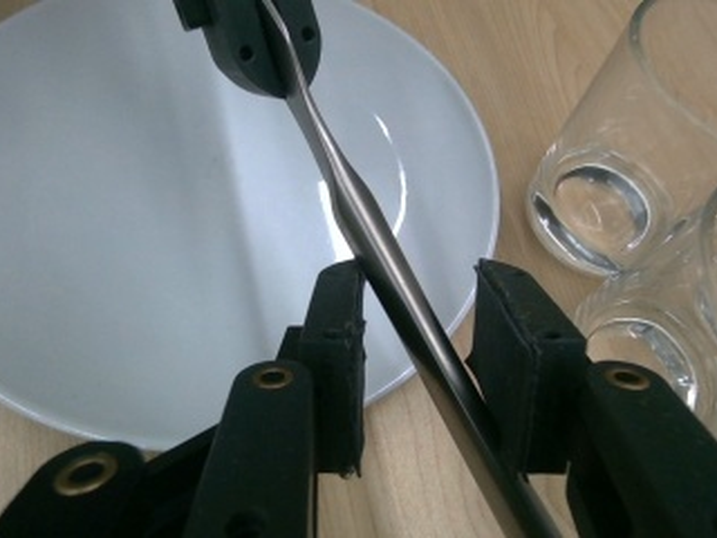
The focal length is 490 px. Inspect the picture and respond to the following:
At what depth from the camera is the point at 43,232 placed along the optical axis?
6.57 inches

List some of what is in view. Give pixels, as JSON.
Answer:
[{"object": "handle", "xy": [375, 229]}]

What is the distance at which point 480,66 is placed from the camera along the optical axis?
0.814 ft

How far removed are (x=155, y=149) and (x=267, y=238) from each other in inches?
2.31

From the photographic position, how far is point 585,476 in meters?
0.07

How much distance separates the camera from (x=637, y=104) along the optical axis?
0.463 feet

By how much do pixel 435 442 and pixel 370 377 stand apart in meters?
0.04

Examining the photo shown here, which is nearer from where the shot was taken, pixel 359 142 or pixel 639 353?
pixel 639 353

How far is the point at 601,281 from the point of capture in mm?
199

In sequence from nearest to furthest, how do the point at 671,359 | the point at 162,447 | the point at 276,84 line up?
the point at 276,84
the point at 162,447
the point at 671,359

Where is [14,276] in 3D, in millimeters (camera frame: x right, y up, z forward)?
(-107, -2, 155)

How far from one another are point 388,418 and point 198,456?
105 mm

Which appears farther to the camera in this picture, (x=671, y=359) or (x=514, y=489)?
(x=671, y=359)

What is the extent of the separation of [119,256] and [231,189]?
1.82 inches

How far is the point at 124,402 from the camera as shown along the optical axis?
0.14m

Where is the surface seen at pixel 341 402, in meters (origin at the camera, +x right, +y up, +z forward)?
(-0.002, -0.021, 0.075)

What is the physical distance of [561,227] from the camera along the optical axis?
19.5 centimetres

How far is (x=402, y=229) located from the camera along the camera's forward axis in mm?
187
